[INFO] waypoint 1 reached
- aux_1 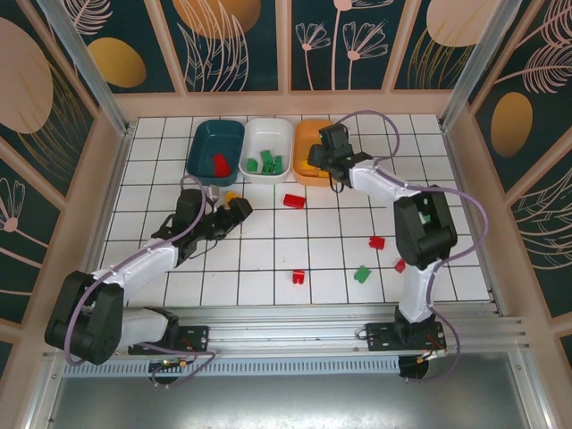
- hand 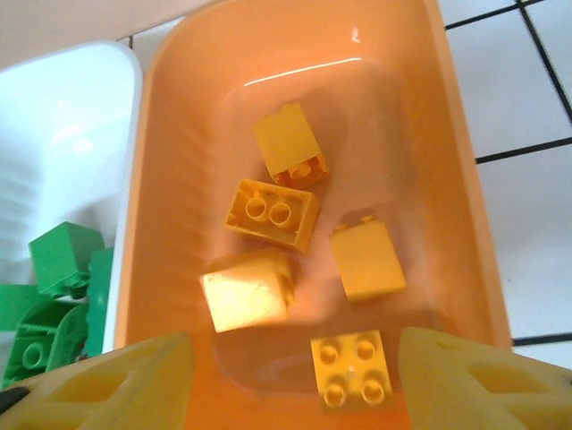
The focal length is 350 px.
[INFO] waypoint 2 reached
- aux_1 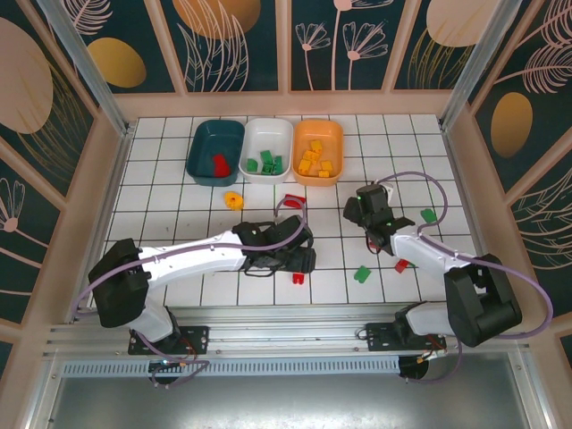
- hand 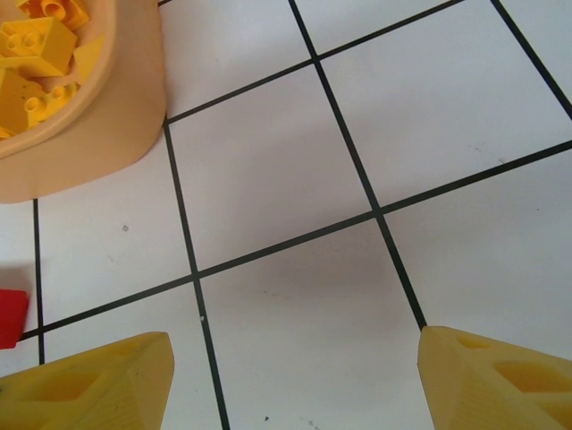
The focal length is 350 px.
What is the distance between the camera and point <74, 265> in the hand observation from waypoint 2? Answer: 20.7 cm
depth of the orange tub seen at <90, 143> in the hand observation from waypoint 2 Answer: 17.7 cm
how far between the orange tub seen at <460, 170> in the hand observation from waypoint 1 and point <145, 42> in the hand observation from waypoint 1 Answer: 29.6 cm
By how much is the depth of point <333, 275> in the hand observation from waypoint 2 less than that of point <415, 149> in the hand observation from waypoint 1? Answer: 3.9 cm
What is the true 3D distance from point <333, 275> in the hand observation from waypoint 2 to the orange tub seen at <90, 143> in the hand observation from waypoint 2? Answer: 13.7 cm
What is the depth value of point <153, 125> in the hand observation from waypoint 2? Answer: 20.4 cm
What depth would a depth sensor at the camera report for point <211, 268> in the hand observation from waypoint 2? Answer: 18.6 cm
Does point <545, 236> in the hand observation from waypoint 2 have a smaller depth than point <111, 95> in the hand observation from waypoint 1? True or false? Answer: true
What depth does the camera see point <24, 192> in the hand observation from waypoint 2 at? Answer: 21.1 cm
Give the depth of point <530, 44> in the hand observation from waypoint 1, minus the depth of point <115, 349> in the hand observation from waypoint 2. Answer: 13.7 cm
